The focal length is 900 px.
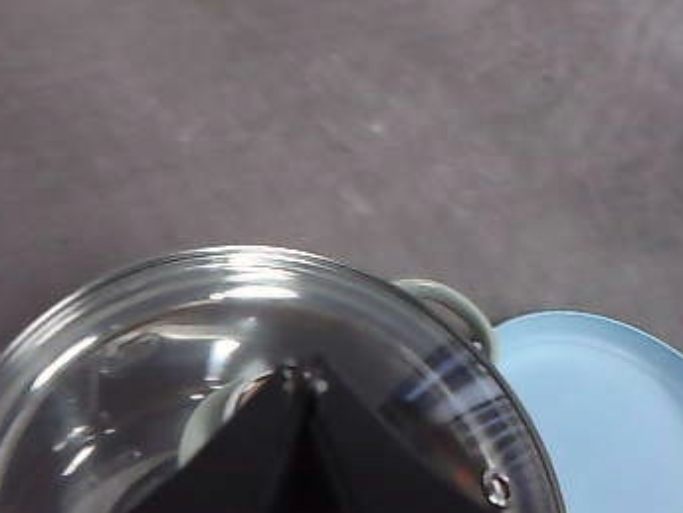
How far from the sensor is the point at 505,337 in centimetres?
59.4

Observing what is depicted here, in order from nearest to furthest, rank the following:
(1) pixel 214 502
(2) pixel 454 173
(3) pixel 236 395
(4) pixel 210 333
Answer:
(1) pixel 214 502 < (3) pixel 236 395 < (4) pixel 210 333 < (2) pixel 454 173

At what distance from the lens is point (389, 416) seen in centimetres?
41.1

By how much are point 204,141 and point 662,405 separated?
1.198 feet

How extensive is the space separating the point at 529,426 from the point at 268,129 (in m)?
0.366

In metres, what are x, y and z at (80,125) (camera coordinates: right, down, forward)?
(-0.192, -0.096, 0.648)

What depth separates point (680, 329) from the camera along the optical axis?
2.146ft

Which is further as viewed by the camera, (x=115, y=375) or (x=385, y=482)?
(x=115, y=375)

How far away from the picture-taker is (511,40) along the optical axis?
0.841 m

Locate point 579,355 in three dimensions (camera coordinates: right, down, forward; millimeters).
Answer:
(157, 65, 610)

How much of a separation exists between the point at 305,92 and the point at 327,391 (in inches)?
24.93

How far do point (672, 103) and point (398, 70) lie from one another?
25.7 cm

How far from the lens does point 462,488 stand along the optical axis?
0.388 metres

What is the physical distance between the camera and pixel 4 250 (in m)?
0.564

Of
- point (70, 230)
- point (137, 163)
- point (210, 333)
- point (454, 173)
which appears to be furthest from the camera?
point (454, 173)

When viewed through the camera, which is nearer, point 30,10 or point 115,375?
point 115,375

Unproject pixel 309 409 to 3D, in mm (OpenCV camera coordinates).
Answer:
(-4, 19, 113)

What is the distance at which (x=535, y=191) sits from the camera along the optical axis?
0.714 metres

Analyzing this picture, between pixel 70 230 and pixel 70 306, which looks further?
pixel 70 230

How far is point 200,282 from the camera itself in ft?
1.347

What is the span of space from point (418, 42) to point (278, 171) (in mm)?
226

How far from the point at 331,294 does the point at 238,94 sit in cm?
33.1

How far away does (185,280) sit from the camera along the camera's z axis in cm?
40.8
